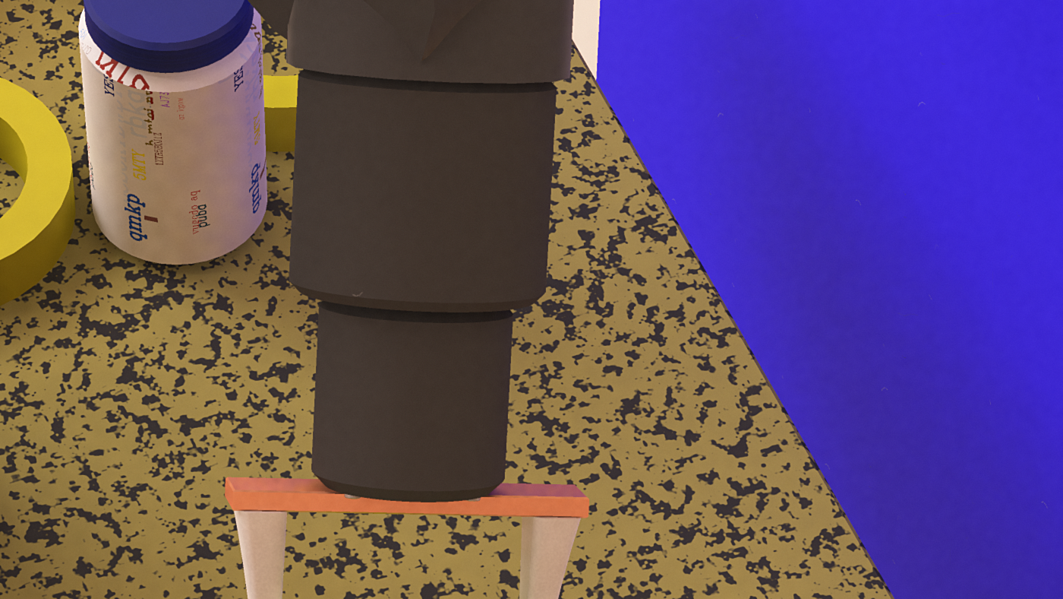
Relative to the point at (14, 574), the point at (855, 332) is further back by 0.40 metres.
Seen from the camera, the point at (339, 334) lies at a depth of 1.20 metres.
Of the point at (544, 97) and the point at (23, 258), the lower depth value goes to the point at (544, 97).
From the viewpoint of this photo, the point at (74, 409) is 1.55 metres away.
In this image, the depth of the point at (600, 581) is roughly 1.50 metres.
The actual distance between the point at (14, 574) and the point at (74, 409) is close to 0.08 metres.
